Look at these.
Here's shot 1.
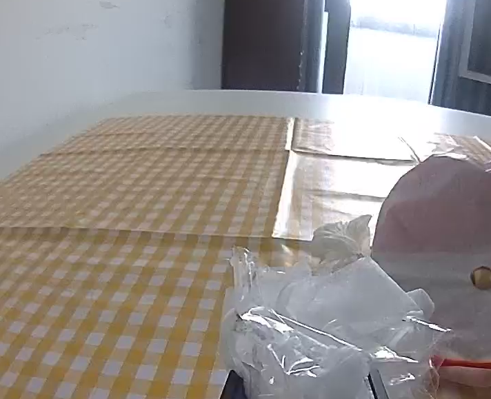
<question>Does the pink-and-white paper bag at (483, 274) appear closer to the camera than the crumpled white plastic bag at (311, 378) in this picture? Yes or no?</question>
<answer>No.</answer>
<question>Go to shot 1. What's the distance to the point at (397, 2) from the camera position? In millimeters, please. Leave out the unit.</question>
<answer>3136</answer>
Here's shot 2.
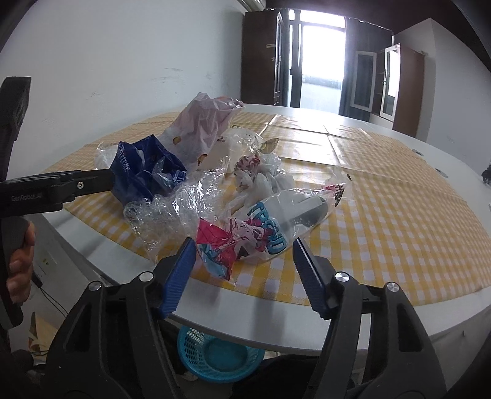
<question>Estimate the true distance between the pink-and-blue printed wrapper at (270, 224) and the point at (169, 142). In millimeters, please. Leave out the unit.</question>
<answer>194</answer>
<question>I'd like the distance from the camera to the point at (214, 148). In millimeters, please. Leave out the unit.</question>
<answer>249</answer>
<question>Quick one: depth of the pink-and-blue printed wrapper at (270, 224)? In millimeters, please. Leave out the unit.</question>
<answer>160</answer>
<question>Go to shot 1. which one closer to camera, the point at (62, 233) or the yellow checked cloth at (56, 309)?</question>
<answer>yellow checked cloth at (56, 309)</answer>
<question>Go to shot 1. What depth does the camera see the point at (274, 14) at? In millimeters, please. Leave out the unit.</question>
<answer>2250</answer>
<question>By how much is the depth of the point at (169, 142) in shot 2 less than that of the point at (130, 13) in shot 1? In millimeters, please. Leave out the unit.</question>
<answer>924</answer>
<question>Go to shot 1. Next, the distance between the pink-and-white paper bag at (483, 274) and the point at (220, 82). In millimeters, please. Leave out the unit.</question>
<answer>2339</answer>
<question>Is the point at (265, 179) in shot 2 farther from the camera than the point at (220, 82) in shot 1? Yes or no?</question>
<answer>No.</answer>
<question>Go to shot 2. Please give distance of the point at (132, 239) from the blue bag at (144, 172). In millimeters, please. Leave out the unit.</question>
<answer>78</answer>
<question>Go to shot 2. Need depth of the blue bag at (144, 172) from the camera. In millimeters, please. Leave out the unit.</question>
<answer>195</answer>
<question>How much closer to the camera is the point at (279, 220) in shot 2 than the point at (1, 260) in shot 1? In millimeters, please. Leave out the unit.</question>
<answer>171</answer>
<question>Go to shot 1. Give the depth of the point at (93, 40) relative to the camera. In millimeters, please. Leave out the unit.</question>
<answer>997</answer>
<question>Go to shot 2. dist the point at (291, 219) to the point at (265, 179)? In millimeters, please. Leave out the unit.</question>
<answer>50</answer>
